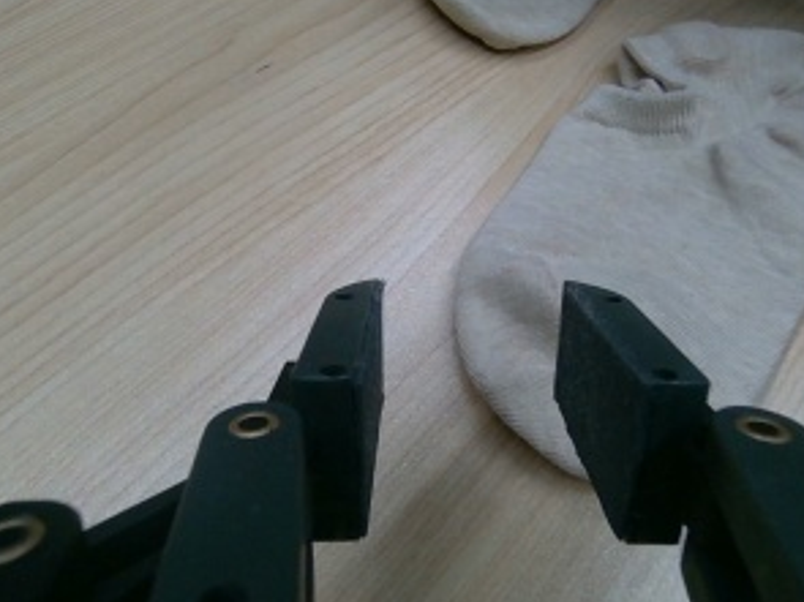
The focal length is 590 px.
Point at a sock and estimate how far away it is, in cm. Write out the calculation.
Position in the image: (677, 205)
Endpoints: (544, 148), (791, 331)
Apparent size = sqrt((791 - 544)^2 + (331 - 148)^2) = 307 px
Real size ≈ 8.7 cm
Distance from the camera = focal length * real size / apparent size = 590 * 8.7 / 307 = 16.7 cm
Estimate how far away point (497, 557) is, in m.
0.125
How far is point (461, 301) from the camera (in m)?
0.158
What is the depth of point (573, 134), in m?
0.191
